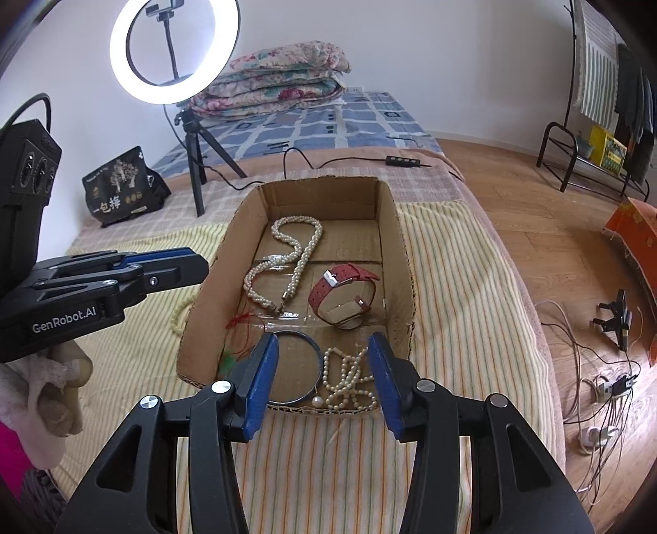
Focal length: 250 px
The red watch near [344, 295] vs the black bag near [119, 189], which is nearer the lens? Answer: The red watch
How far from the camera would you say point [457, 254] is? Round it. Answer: Approximately 11 inches
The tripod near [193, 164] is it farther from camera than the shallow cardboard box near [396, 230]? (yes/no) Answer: Yes
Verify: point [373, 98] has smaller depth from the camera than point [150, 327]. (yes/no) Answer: No
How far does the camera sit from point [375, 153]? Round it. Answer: Approximately 19 inches
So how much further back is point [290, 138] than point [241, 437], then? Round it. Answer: Approximately 24 inches
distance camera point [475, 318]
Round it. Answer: Approximately 9 inches
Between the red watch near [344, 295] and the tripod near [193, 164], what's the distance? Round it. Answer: Approximately 14 inches
